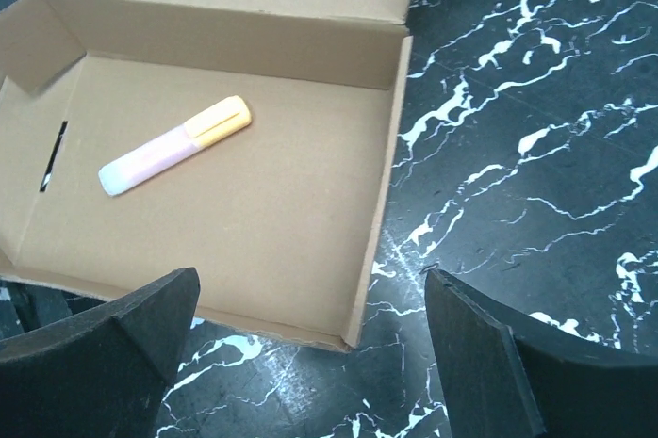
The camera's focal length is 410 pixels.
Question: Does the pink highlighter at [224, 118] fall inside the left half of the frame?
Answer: yes

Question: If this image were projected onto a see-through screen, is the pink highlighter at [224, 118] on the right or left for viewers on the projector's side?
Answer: left

